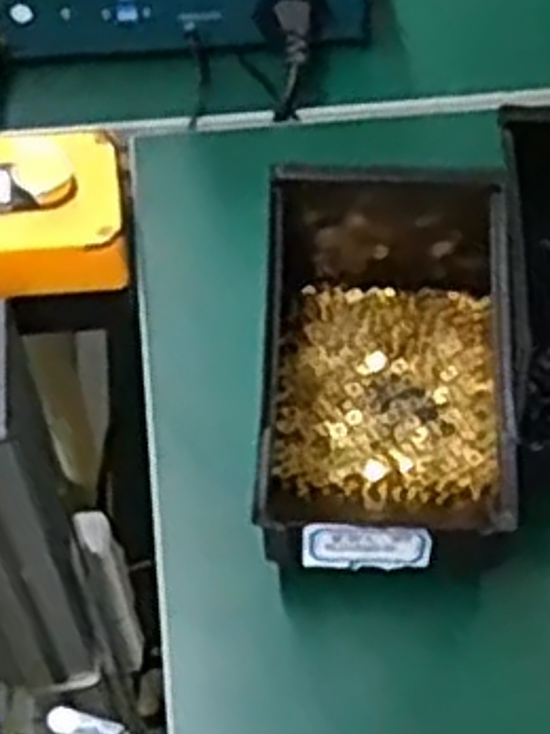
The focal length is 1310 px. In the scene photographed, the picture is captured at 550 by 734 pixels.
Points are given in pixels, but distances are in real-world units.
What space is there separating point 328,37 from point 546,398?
277 mm

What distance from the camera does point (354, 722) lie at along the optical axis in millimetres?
526

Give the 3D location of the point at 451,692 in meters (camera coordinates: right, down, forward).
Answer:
(0.074, 0.136, 0.537)

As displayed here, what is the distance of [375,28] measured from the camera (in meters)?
0.745

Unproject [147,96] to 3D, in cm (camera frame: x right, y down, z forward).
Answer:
(-7.0, -14.8, 74.3)

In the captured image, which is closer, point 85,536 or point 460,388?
point 460,388

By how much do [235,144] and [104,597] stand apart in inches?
10.71

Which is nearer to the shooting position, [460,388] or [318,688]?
[318,688]

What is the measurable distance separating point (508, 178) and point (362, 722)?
0.791 ft

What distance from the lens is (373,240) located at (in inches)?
24.57

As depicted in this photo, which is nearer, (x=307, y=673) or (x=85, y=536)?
(x=307, y=673)

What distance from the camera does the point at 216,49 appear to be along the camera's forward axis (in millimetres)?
740

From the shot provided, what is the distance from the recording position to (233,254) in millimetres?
664

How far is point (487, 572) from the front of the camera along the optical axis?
1.777ft

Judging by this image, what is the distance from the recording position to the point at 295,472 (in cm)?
56.6

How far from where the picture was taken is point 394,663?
53.3cm

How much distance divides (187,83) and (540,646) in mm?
373

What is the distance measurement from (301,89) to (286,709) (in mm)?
361

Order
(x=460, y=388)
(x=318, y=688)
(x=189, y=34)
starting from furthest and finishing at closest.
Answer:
(x=189, y=34), (x=460, y=388), (x=318, y=688)

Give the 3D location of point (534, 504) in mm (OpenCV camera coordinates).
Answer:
(109, 58, 542)

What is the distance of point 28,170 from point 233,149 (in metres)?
0.117

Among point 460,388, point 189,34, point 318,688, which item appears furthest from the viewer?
point 189,34

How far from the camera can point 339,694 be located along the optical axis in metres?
0.526
